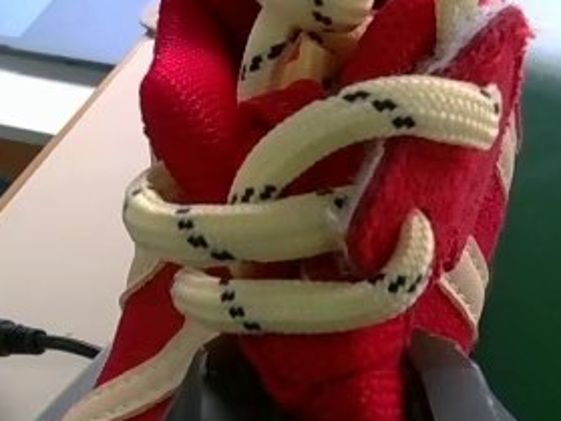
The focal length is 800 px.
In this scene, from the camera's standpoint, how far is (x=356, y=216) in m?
0.07

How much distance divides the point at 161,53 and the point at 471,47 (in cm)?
3.8

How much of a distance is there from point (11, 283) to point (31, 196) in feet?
0.13

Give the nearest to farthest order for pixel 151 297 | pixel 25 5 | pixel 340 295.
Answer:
1. pixel 340 295
2. pixel 151 297
3. pixel 25 5

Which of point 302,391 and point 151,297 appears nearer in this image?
point 302,391

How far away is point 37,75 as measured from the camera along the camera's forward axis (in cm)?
41.9

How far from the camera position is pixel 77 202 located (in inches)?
10.59

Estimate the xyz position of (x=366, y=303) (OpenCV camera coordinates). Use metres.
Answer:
(0.008, 0.008, 0.071)

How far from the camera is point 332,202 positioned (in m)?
0.07

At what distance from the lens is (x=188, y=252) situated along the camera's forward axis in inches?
3.12

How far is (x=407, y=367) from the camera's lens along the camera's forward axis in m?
0.08

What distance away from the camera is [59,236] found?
0.849 feet

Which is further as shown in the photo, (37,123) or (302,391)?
(37,123)

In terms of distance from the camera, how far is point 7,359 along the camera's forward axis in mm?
230

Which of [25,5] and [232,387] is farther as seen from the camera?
[25,5]

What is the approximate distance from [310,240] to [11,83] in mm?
378

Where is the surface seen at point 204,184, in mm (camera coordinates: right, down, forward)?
(-8, -3, 88)

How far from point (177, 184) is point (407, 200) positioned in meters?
0.03

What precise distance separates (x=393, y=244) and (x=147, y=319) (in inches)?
1.70

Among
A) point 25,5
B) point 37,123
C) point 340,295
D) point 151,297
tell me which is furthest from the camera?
point 25,5

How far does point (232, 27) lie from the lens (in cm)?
10.6

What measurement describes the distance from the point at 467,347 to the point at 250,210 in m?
0.04

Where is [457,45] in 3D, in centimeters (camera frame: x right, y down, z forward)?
(1.7, -1.6, 8.0)
